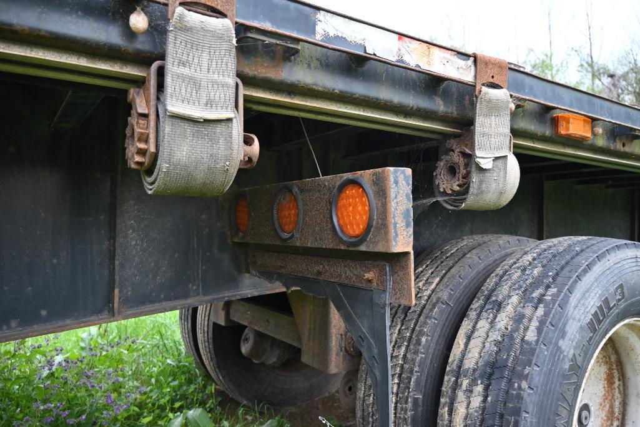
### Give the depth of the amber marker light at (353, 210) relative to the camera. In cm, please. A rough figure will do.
It's roughly 118 centimetres from the lens.

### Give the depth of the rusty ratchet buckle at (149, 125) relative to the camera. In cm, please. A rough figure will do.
It's roughly 102 centimetres from the lens.

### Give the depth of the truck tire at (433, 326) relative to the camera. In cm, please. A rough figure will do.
It's roughly 149 centimetres from the lens.

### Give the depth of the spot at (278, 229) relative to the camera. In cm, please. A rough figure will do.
It's roughly 137 centimetres from the lens.

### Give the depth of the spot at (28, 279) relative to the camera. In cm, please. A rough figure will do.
It's roughly 128 centimetres from the lens.

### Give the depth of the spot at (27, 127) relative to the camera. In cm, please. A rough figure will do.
It's roughly 126 centimetres from the lens.

